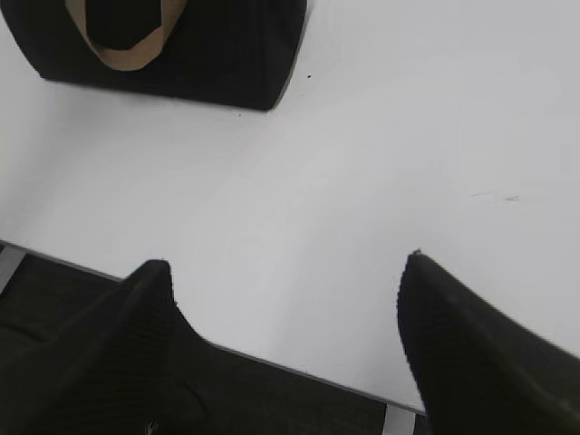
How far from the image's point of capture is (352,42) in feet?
1.407

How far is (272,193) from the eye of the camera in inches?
14.28

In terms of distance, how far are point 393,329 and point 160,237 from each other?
189 mm

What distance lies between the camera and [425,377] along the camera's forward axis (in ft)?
0.342

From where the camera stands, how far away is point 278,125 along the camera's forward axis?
0.392 metres

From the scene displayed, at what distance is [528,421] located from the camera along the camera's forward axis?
0.062 metres

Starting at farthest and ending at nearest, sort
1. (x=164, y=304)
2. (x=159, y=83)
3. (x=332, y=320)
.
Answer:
(x=159, y=83) → (x=332, y=320) → (x=164, y=304)

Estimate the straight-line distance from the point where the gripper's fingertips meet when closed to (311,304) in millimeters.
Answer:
208

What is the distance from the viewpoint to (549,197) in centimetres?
35.0

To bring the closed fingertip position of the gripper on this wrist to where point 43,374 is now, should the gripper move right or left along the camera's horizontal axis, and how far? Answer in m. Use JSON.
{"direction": "left", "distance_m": 0.037}

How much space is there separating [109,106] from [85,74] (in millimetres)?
37

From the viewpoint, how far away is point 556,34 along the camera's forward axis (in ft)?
1.380

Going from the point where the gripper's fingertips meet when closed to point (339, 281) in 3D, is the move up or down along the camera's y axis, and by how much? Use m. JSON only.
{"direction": "down", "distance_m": 0.034}

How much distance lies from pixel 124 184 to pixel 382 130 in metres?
0.224

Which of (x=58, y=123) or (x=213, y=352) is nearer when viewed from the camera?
(x=213, y=352)

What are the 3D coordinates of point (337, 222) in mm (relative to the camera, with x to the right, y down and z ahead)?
(36, 17, 349)

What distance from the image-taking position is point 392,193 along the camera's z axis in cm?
35.8

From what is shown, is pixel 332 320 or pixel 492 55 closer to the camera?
pixel 332 320

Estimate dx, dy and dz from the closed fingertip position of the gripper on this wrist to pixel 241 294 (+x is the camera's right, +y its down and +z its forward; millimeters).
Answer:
(-36, 43, 207)

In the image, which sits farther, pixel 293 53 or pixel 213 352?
pixel 293 53

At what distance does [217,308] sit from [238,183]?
4.06 inches

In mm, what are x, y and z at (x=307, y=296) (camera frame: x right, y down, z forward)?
(11, 70, 325)

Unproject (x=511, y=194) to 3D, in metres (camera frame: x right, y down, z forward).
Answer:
(0.173, -0.005, 0.353)

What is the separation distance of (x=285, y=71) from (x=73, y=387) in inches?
14.33

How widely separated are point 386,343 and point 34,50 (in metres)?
0.394

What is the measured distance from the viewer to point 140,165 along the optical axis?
38.1cm

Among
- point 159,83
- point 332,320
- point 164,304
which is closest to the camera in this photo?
point 164,304
